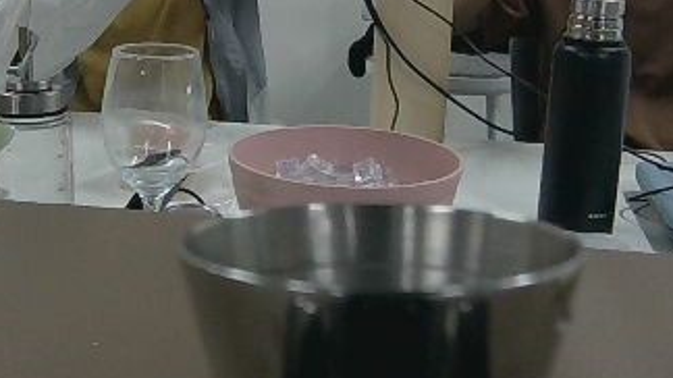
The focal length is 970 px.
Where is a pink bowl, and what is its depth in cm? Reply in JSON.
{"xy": [422, 165], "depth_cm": 85.0}
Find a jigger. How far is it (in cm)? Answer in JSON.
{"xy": [381, 339], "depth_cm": 19.9}
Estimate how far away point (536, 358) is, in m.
0.253
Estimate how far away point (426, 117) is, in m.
1.186
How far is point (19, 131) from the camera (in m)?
0.673
